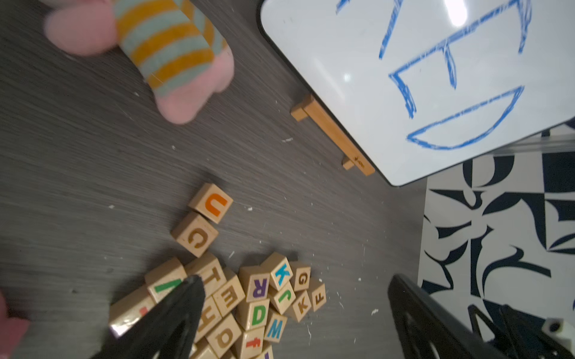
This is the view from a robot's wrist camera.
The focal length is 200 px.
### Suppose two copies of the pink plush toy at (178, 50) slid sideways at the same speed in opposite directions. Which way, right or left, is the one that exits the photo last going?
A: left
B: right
B: right

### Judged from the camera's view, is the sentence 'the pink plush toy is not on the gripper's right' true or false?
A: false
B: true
B: true

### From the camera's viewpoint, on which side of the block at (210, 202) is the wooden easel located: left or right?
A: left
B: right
B: right

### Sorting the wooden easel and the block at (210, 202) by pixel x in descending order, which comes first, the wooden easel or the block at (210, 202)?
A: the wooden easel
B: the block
A: the wooden easel

